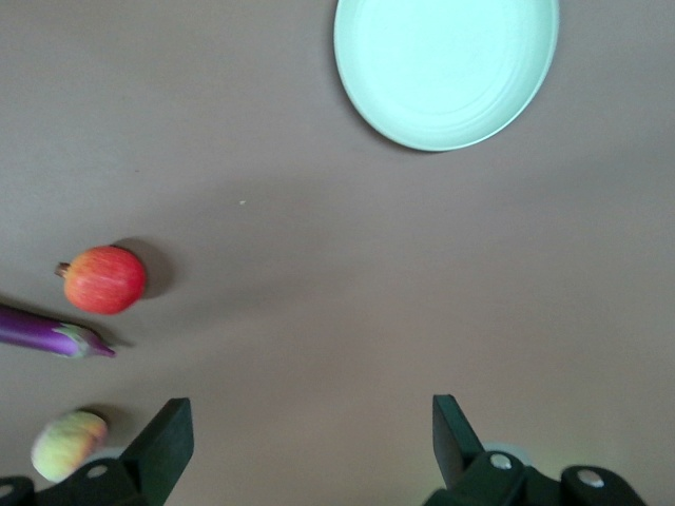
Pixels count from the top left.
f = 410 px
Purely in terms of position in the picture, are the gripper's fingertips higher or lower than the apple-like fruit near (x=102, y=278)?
lower
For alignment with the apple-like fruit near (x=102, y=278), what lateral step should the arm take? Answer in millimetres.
236 mm left
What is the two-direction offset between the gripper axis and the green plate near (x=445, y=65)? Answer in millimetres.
127 mm right, then 229 mm up
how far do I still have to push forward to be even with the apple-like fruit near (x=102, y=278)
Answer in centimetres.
26.7 cm
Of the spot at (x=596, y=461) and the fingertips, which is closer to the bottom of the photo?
the spot at (x=596, y=461)
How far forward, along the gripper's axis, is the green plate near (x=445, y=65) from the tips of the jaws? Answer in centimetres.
29.8 cm
